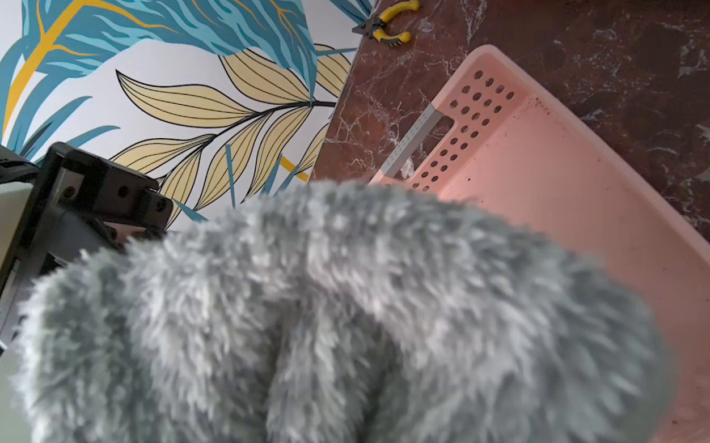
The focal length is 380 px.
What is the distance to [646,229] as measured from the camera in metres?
0.311

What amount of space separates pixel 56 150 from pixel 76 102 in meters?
0.476

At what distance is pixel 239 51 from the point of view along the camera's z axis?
0.625m

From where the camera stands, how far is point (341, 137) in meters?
0.646

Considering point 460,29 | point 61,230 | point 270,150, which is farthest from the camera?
point 270,150

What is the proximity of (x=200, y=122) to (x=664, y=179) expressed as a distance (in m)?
0.604

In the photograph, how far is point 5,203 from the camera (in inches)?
6.09

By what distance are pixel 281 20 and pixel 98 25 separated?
0.278 m

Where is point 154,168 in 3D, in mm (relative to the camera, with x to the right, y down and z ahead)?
(-350, -86, 627)

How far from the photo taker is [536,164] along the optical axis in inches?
15.13

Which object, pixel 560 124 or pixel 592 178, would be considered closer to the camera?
pixel 592 178

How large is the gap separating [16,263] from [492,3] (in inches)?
19.48

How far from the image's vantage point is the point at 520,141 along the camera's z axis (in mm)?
401

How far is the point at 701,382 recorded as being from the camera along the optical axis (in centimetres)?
27.2

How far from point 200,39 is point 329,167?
0.914 feet

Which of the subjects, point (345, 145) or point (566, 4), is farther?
point (345, 145)

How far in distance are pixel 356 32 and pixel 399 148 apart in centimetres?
34.2

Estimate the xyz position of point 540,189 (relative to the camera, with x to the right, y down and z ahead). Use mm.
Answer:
(166, -27, 377)

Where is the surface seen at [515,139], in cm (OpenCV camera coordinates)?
(15.4, -7.5, 40.6)

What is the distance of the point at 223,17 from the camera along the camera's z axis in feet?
1.946

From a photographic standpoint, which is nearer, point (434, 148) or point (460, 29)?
point (434, 148)

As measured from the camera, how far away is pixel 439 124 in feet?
1.302

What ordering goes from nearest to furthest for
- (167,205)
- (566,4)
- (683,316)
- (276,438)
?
1. (276,438)
2. (167,205)
3. (683,316)
4. (566,4)
